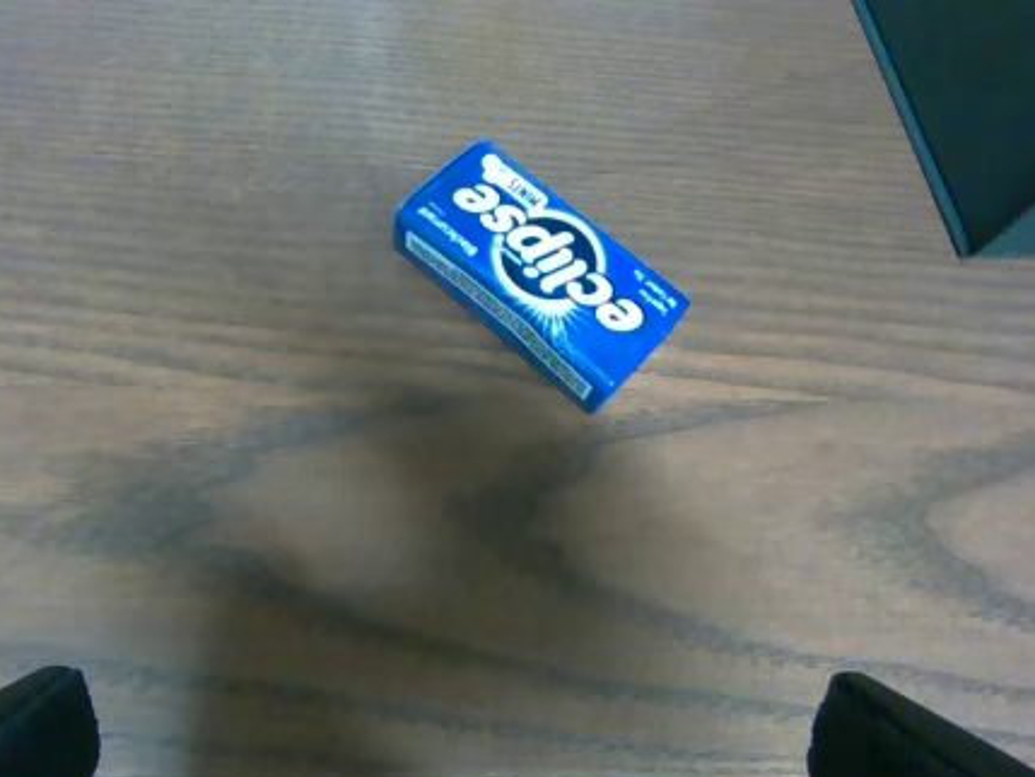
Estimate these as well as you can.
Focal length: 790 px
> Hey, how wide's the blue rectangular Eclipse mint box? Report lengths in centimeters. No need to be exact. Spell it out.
Four centimetres.
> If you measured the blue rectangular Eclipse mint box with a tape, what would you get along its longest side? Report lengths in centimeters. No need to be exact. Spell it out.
Eight centimetres.
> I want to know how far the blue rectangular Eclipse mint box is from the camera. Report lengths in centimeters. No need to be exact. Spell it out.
Twenty-one centimetres.
